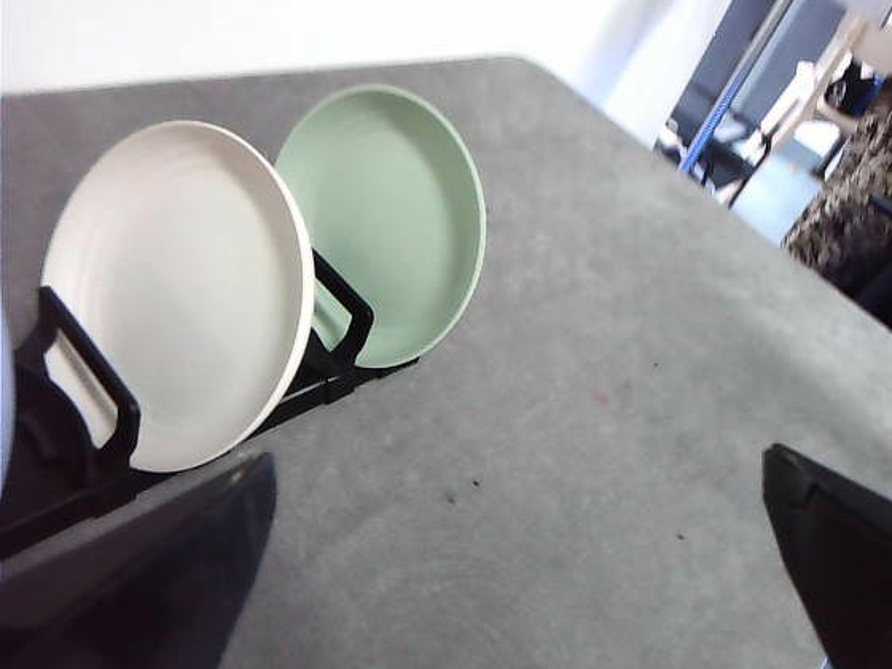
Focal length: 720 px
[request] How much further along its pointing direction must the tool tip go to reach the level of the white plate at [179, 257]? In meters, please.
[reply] ~0.33m
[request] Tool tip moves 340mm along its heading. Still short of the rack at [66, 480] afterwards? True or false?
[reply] false
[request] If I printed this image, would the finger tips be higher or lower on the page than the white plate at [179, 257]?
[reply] lower
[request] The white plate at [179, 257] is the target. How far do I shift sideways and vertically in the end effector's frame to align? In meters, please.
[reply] left 0.21m, then down 0.05m
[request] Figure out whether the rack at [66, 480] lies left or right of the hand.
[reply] left
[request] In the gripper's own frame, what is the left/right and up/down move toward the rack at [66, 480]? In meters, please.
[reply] left 0.26m, then down 0.16m
